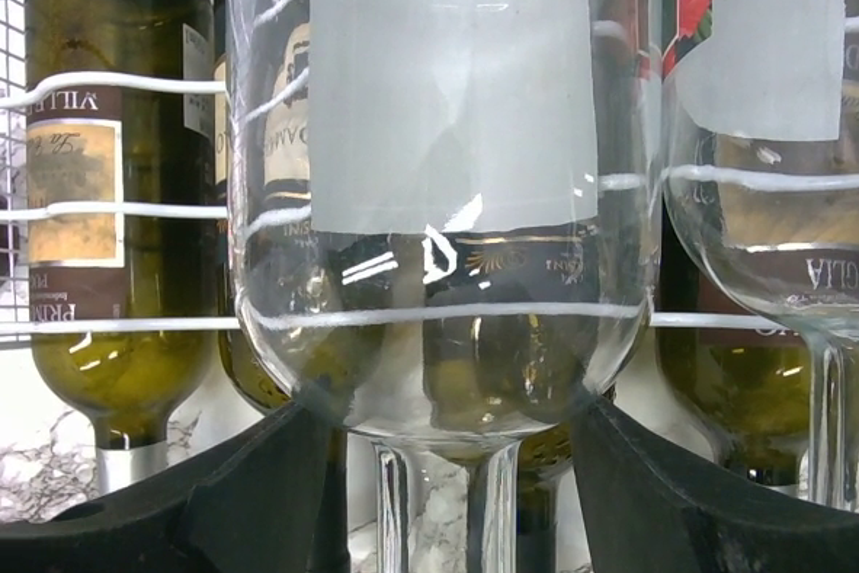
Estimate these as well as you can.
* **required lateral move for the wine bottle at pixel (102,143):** left
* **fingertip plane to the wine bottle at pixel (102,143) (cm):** 12.4
